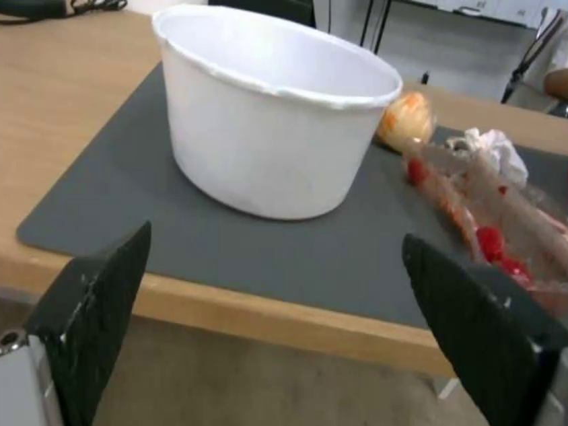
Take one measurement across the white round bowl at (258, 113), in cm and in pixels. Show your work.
Actual size: about 16.7 cm
Endpoints: (165, 85), (367, 147)
Size in the image = sqrt((367 - 165)^2 + (147 - 85)^2) = 211 px
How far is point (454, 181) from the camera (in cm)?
39.5
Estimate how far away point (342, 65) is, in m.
0.360
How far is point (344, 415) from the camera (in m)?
1.048
